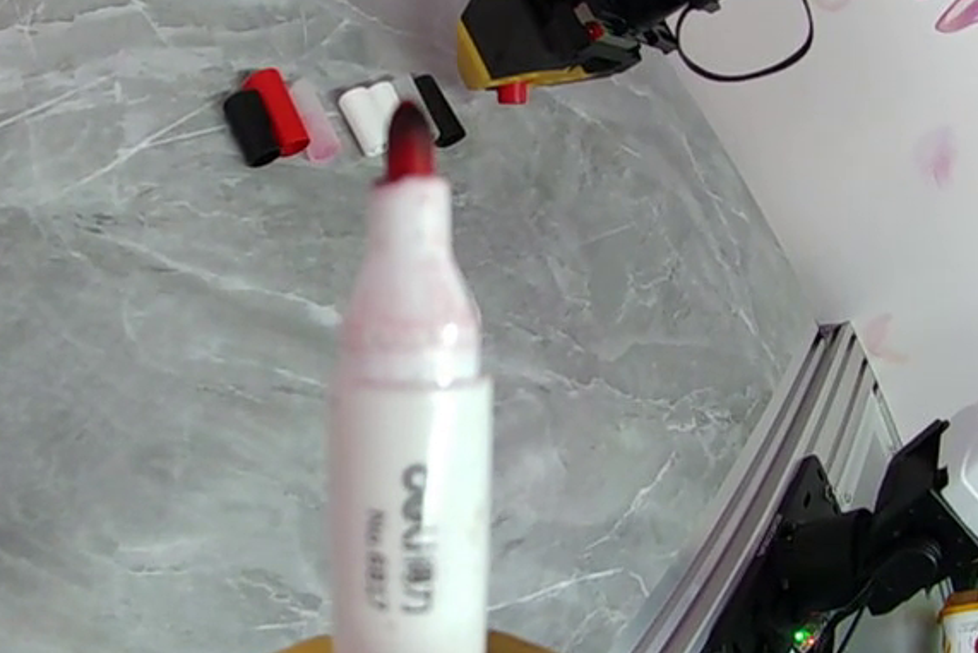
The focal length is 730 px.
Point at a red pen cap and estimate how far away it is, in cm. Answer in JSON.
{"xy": [290, 132], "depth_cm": 29.6}
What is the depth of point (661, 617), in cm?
33.6
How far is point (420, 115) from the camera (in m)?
0.067
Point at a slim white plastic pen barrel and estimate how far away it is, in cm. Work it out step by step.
Position in the image: (413, 393)
Edge pixels: (329, 458), (490, 458)
Apparent size = 490 - 329 = 161 px
True size: about 1.4 cm
Depth = focal length * true size / apparent size = 730 * 1.4 / 161 = 6.3 cm
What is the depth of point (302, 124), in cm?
30.1
